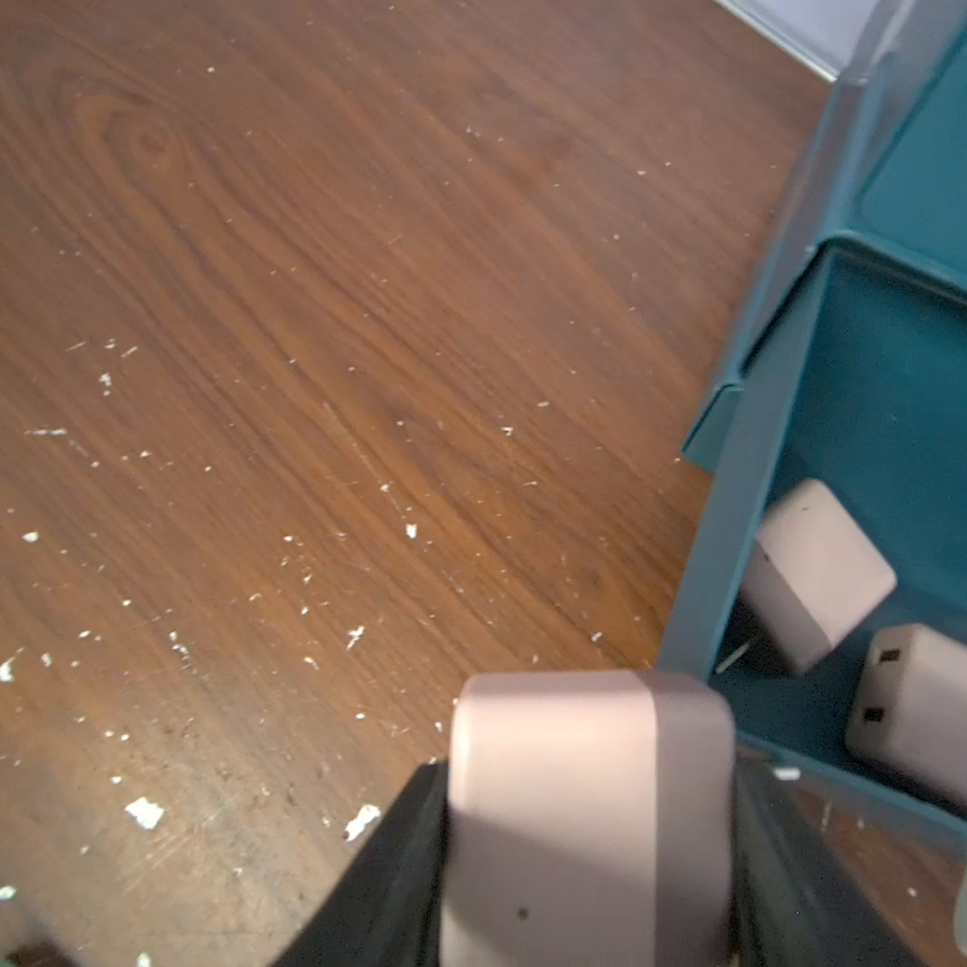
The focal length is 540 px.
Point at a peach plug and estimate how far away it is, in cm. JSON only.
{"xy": [587, 753], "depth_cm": 7.9}
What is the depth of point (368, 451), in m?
0.278
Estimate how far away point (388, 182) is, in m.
0.337
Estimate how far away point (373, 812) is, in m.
0.225
